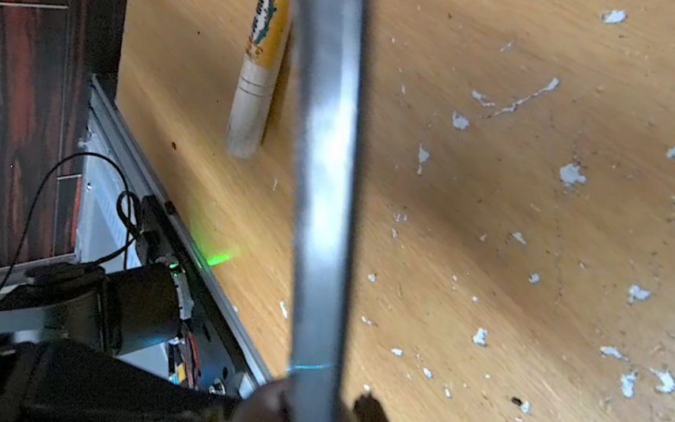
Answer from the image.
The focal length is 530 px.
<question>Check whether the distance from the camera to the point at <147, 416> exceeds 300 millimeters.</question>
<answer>nope</answer>
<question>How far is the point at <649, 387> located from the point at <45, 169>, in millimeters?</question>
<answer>685 millimeters</answer>
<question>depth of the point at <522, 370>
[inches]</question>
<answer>9.1 inches</answer>
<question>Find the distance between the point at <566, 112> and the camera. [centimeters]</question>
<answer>19.9 centimeters</answer>
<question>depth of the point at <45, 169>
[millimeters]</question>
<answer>665 millimeters</answer>
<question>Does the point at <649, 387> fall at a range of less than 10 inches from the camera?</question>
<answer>yep</answer>
